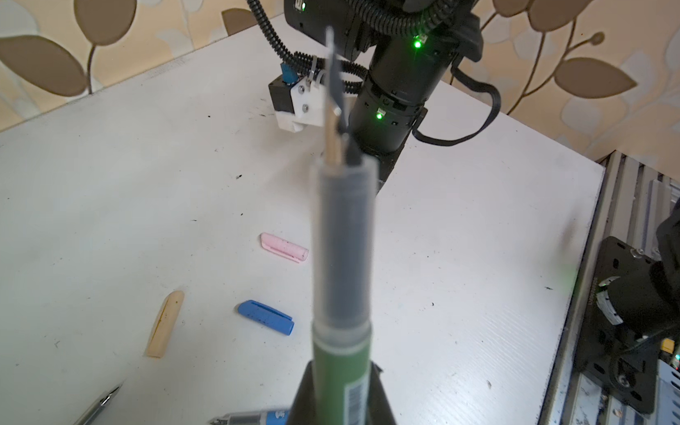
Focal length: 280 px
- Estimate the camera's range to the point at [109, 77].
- 47.1 centimeters
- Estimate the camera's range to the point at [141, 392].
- 23.8 centimeters
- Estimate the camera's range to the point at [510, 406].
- 26.0 centimeters
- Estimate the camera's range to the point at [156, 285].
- 29.0 centimeters
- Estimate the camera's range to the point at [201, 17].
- 53.7 centimeters
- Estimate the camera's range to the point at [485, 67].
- 55.9 centimeters
